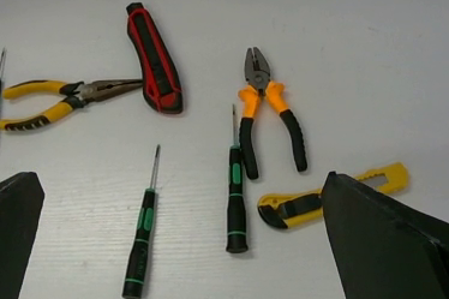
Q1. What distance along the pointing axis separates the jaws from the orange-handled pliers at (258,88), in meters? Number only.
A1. 0.240

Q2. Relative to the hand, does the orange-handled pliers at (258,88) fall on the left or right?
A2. right

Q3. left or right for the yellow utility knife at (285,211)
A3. right

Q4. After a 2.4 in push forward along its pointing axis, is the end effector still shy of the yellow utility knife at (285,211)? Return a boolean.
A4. true

